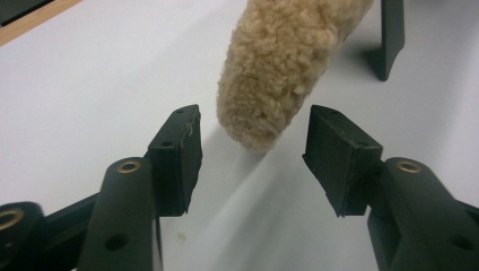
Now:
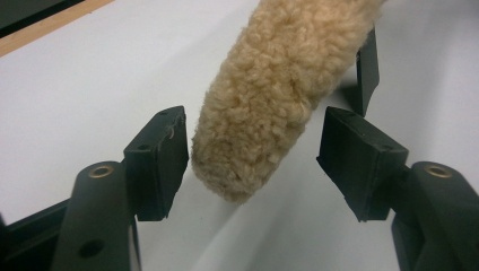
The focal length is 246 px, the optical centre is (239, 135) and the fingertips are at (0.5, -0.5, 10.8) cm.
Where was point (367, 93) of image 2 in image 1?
[391, 56]
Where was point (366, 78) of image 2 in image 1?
[390, 40]
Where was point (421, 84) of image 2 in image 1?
[451, 46]
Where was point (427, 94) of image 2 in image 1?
[457, 56]
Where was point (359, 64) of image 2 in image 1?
[384, 25]
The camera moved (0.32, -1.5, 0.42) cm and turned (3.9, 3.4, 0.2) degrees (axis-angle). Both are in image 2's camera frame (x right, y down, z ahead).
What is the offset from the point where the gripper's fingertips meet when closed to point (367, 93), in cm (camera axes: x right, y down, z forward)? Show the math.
Same point in image 1: (391, 56)
Lens distortion: small
With the camera's turn undone = (391, 56) rotated by (-3.9, -3.4, -0.2) degrees = (369, 76)
Parallax in y = 76 - 93 = -17 px
Pixels from centre = 76 - 135 = -59 px
Depth = (focal length * move down - pixels from centre * move ahead) / parallax = (246 * (-1.5) - (-59) * 0.42) / (-17) = (-369 - (-24.78)) / (-17) = -344.22 / (-17) = 20.2 cm
Right of the camera = (x - centre x) * depth / focal length = (367 - 239) * 20.2 / 246 = 10.5 cm
Down from the camera = (y - centre y) * depth / focal length = (93 - 135) * 20.2 / 246 = -3.4 cm
Offset = (right, down, depth) - fingertips = (10.5, -3.4, 20.2) - (0.5, -0.5, 10.8) = (10.0, -2.9, 9.4) cm
Between the fingers? no
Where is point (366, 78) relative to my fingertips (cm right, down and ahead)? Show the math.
Same point in image 1: (390, 40)
Lens distortion: small
With the camera's turn undone = (390, 40) rotated by (-3.9, -3.4, -0.2) degrees = (367, 61)
Parallax in y = 61 - 78 = -17 px
Pixels from centre = 61 - 135 = -74 px
Depth = (focal length * move down - pixels from centre * move ahead) / parallax = (246 * (-1.5) - (-74) * 0.42) / (-17) = (-369 - (-31.08)) / (-17) = -337.92 / (-17) = 19.9 cm
Right of the camera = (x - centre x) * depth / focal length = (366 - 239) * 19.9 / 246 = 10.3 cm
Down from the camera = (y - centre y) * depth / focal length = (78 - 135) * 19.9 / 246 = -4.6 cm
Offset = (right, down, depth) - fingertips = (10.3, -4.6, 19.9) - (0.5, -0.5, 10.8) = (9.8, -4.1, 9.1) cm
Between the fingers? no
